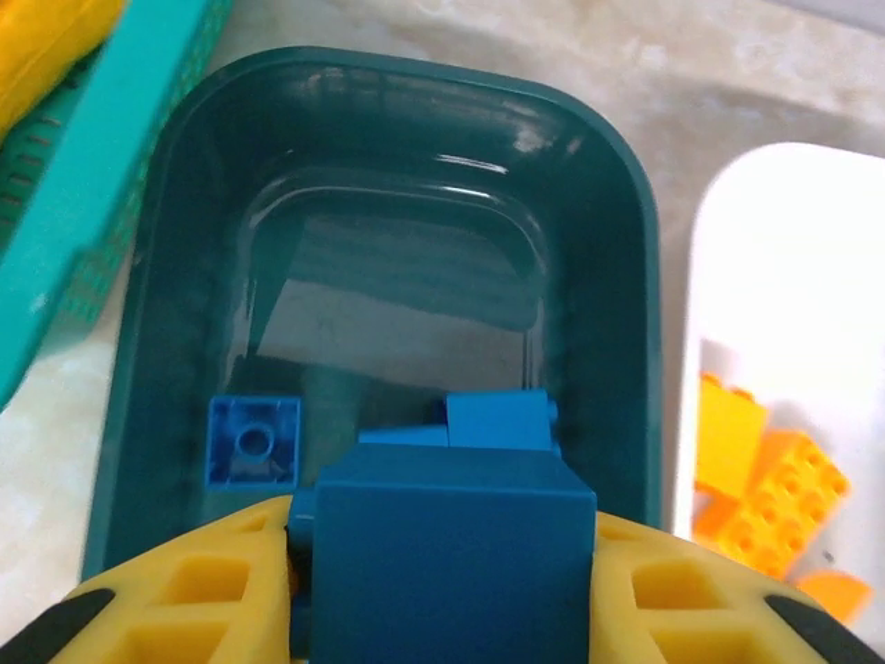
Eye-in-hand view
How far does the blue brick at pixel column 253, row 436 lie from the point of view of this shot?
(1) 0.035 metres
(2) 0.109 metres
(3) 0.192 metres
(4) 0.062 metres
3
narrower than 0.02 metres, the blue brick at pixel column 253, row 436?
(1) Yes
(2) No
2
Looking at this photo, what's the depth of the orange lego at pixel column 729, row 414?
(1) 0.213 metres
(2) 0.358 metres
1
